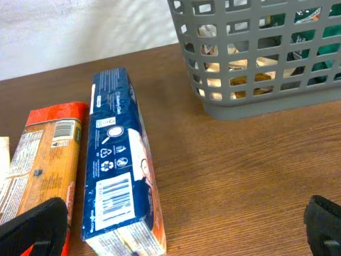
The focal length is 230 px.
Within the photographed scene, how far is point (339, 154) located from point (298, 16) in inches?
6.64

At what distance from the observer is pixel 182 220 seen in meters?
0.245

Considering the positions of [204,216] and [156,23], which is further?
[156,23]

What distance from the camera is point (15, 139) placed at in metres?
0.417

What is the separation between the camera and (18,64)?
60.1 cm

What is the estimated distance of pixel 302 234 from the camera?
0.263 ft

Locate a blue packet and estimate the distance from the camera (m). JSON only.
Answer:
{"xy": [119, 177], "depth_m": 0.210}

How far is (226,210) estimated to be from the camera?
0.795 feet

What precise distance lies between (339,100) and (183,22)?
0.265 metres

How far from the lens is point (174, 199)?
26.7 centimetres

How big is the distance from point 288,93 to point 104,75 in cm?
26.9

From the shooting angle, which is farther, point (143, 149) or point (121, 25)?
point (121, 25)

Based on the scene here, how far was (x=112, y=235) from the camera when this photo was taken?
177mm

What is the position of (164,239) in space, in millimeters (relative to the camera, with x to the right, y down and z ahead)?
(-5, 109, 225)

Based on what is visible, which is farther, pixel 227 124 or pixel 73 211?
pixel 227 124

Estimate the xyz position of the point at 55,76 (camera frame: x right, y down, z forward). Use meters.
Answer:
(-0.273, -0.123, 0.579)

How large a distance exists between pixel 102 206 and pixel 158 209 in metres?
0.060

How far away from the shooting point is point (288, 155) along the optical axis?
0.275 m
